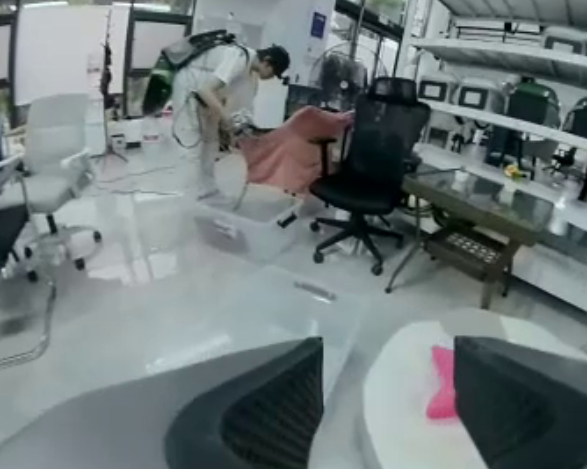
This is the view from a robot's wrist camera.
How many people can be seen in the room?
One person
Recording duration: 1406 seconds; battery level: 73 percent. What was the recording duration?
The recording duration was 1406 seconds.
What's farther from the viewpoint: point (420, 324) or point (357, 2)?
Point (357, 2).
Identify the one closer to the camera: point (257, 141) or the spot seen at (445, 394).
The spot seen at (445, 394).
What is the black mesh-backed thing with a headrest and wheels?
It is an office chair.
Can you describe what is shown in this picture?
A gripper is held over a round white surface with a bright pink item on it, in a bright room with chairs, shelves, a clear plastic bin and someone bending over in the background.
